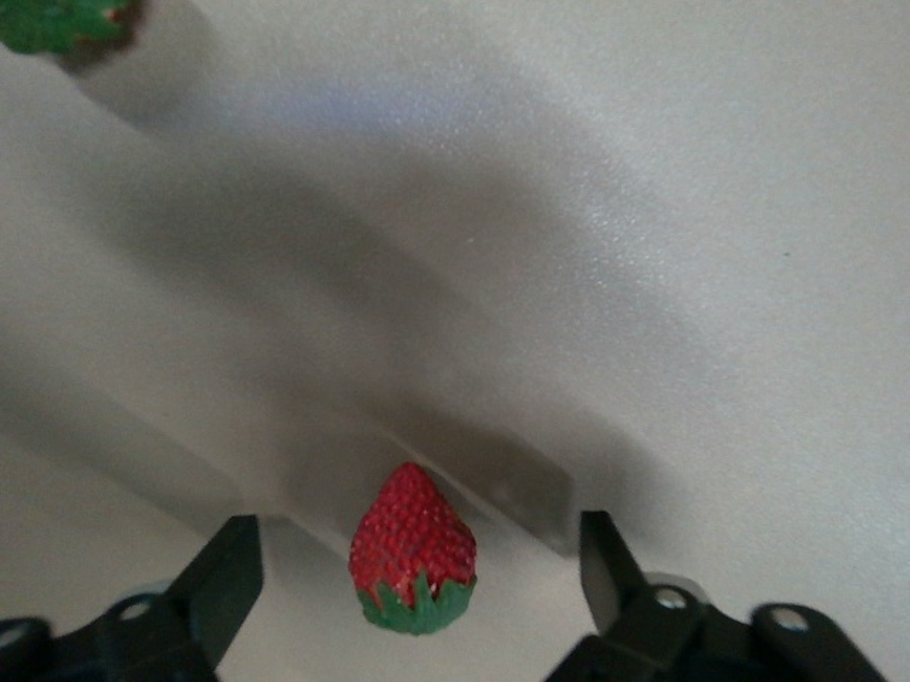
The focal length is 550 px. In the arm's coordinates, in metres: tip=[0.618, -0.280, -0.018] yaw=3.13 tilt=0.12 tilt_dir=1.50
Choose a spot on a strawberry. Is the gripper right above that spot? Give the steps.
Strawberry: pixel (413, 546)
Where the gripper would land: (422, 543)
Gap right in the image ≈ 0.001 m
Gap up in the image ≈ 0.020 m
Image right, in the arm's axes = (cos(yaw), sin(yaw)) = (cos(3.13), sin(3.13)) = (-1.000, 0.012)
Image up, in the arm's axes = (-sin(yaw), cos(yaw)) = (-0.012, -1.000)
Move = gap right × image right + gap up × image up = 0.001 × (-1.000, 0.012) + 0.020 × (-0.012, -1.000) = (-0.001, -0.020) m
New position = tip + move = (0.618, -0.280) + (-0.001, -0.020) = (0.617, -0.300) m
Distance to move = √((-0.001)² + (-0.020)²) = 0.02002 m
Lined up (within 0.02 m)? 0.02002 ≥ 0.02, so no
